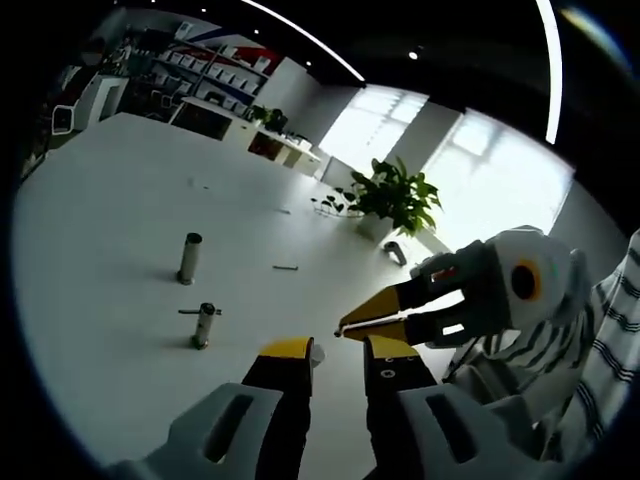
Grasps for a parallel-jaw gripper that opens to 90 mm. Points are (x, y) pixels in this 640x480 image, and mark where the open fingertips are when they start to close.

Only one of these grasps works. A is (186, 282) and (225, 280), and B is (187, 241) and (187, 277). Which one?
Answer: B

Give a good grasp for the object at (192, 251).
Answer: [[174, 254], [205, 263]]

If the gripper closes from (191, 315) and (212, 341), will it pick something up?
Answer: Yes

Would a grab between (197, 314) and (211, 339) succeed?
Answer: Yes

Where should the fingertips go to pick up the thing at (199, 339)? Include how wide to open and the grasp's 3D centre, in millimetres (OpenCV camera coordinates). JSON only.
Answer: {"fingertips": [[197, 311], [215, 341]], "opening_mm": 35, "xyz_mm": [-119, 75, 158]}

